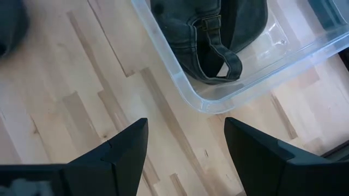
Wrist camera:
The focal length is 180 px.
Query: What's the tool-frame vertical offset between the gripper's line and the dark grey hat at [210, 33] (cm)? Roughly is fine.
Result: 6 centimetres up
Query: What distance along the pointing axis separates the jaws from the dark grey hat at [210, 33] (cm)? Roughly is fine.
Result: Around 13 centimetres
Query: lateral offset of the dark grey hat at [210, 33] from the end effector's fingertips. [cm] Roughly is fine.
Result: 3 centimetres to the right
